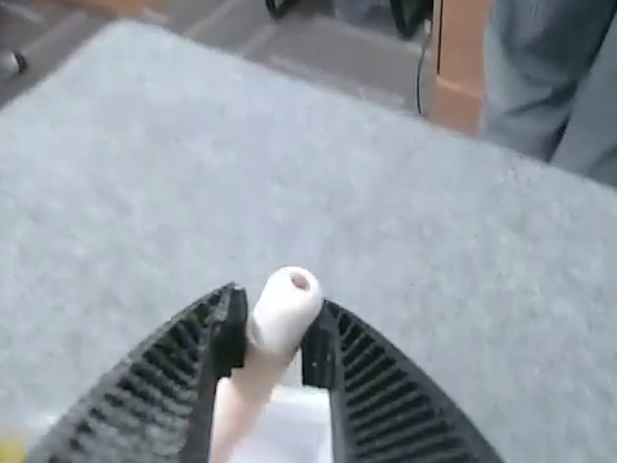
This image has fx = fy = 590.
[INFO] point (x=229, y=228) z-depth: 439 mm
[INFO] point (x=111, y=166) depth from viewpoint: 490 mm
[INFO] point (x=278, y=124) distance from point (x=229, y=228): 107 mm
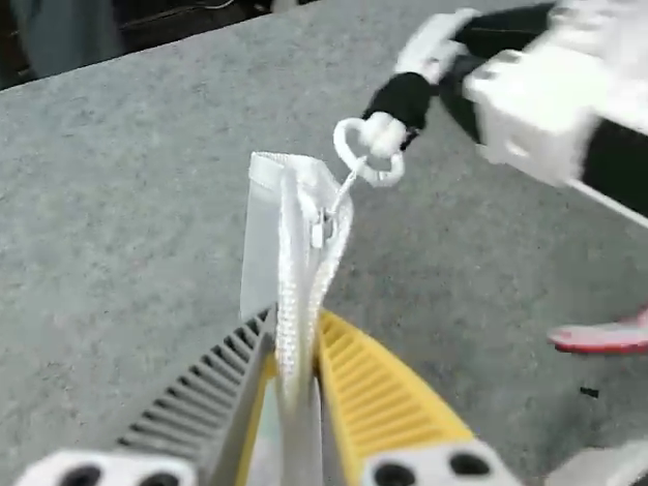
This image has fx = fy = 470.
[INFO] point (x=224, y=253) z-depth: 395 mm
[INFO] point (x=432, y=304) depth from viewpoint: 393 mm
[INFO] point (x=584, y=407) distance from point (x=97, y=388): 365 mm
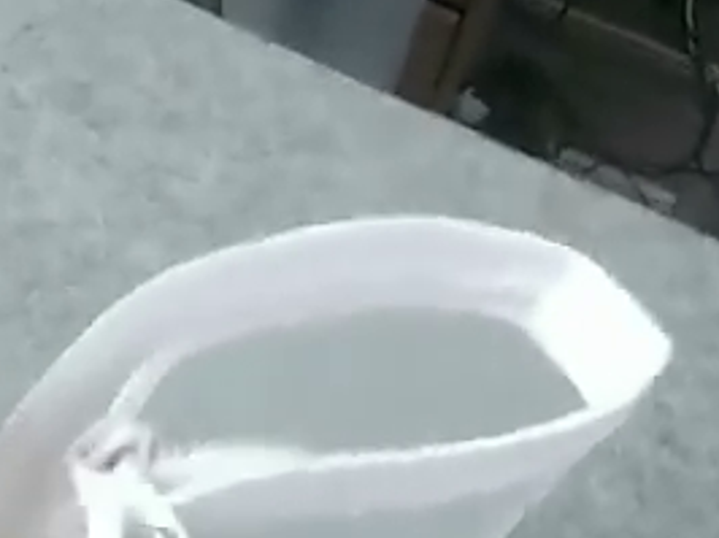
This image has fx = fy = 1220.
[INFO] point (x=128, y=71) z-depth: 468 mm
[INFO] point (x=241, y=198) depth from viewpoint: 446 mm
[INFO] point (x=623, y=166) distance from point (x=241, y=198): 966 mm
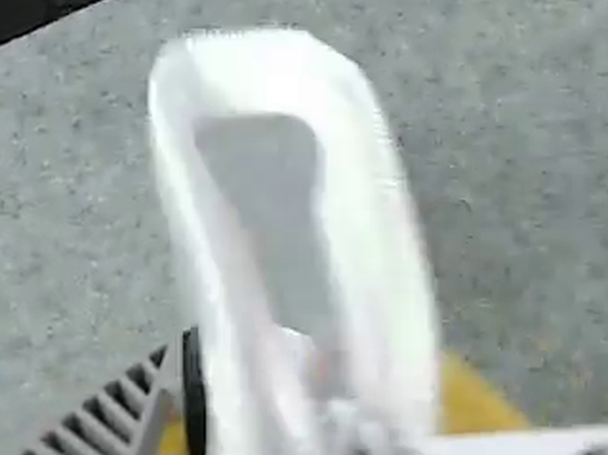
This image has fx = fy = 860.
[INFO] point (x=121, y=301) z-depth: 336 mm
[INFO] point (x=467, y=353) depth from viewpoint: 329 mm
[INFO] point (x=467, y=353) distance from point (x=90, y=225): 158 mm
